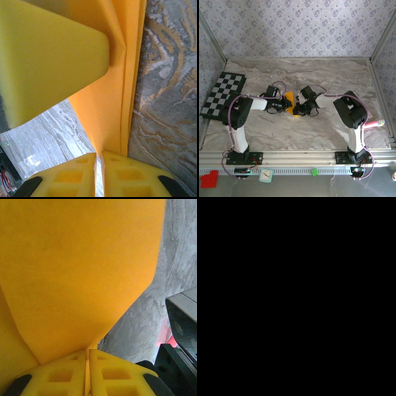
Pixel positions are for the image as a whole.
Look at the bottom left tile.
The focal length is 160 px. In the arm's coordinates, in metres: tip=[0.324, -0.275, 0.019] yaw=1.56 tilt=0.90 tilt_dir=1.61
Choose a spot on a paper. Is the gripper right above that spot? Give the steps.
Paper: pixel (53, 273)
Spot straight below the gripper: (78, 353)
Offset right in the picture: about -0.015 m
Offset up in the picture: about 0.052 m
Picture right, in the arm's axes = (cos(yaw), sin(yaw)) = (cos(1.56), sin(1.56)) = (0.011, 1.000)
Picture up, in the arm's axes = (-sin(yaw), cos(yaw)) = (-1.000, 0.011)
Move = offset right * picture right + offset up * picture up = -0.015 * (0.011, 1.000) + 0.052 * (-1.000, 0.011) = (-0.052, -0.014) m
Target = tip + move = (0.324, -0.275) + (-0.052, -0.014) = (0.272, -0.289) m
Length of the move = sqrt((-0.052)^2 + (-0.014)^2) = 0.054 m
Lined up (within 0.02 m)? 0.054 >= 0.02, so no
